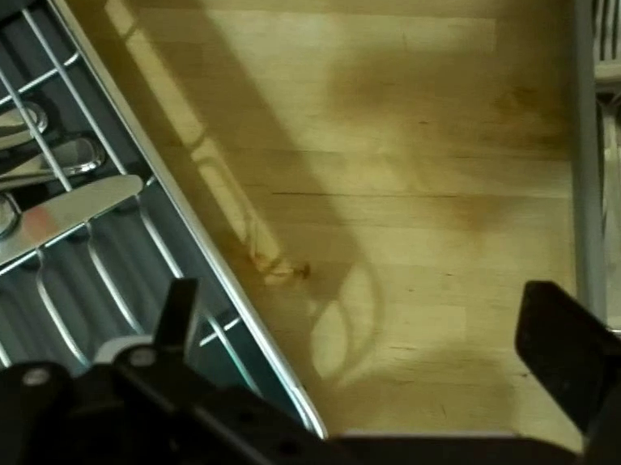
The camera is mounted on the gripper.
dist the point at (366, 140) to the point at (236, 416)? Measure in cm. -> 30.4 cm.
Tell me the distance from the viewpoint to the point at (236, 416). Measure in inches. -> 3.5 in.
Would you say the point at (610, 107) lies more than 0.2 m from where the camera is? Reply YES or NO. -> YES.
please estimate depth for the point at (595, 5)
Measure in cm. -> 35.8 cm.
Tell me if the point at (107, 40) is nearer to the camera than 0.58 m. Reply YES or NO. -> YES.
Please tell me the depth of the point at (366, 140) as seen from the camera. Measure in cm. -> 37.7 cm.
